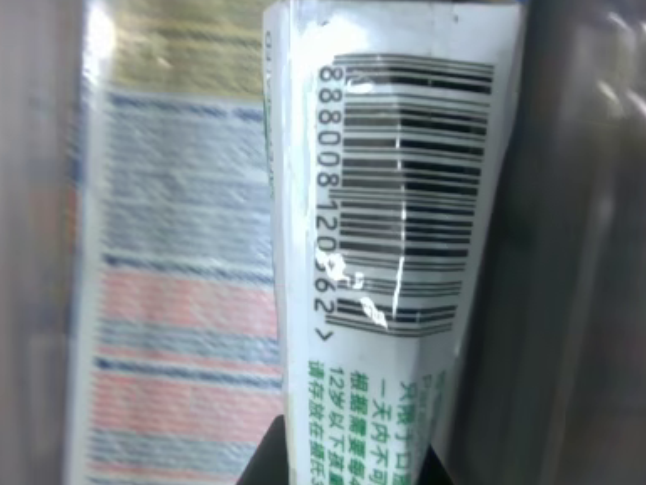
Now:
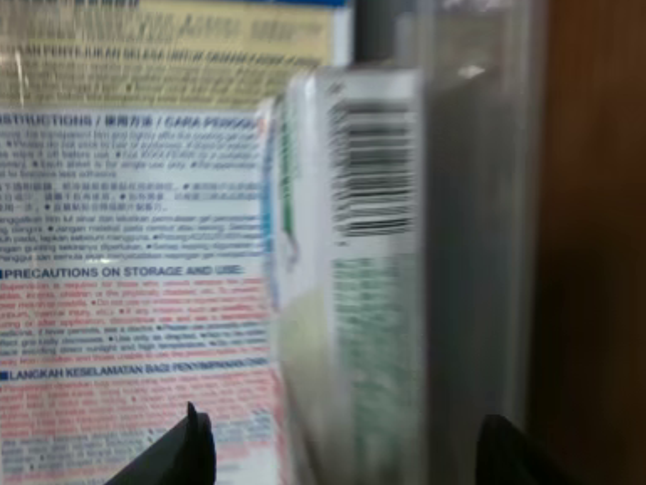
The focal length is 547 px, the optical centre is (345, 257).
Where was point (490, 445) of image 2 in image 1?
on the gripper
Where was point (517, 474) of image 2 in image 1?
on the gripper
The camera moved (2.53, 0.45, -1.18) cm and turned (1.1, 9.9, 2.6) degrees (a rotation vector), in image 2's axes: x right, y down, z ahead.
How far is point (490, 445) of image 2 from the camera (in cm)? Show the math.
Same point in image 1: it moves with the camera, so can't triangulate
Depth by eye ≈ 8.7 cm
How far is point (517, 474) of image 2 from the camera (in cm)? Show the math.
Same point in image 1: it moves with the camera, so can't triangulate
Depth by eye ≈ 7.4 cm
